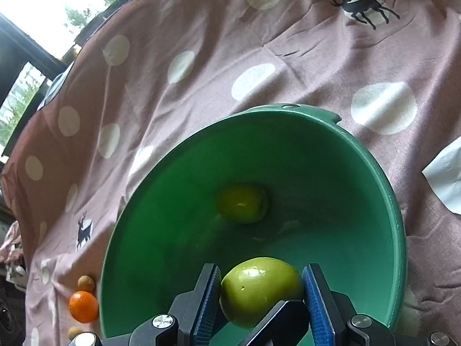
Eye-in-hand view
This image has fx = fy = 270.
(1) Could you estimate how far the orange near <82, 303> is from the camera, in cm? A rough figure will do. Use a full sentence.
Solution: The orange near <82, 303> sits 28 centimetres from the camera.
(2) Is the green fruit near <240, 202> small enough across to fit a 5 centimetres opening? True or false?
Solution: true
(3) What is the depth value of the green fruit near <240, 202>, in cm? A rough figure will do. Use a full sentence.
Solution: Relative to the camera, the green fruit near <240, 202> sits at a depth of 22 centimetres.
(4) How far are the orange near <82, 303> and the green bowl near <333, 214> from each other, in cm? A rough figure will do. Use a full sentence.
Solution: The segment joining the orange near <82, 303> and the green bowl near <333, 214> has a length of 32 centimetres.
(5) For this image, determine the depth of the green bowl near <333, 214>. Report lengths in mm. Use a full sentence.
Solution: Measured from the camera, the green bowl near <333, 214> is 184 millimetres away.
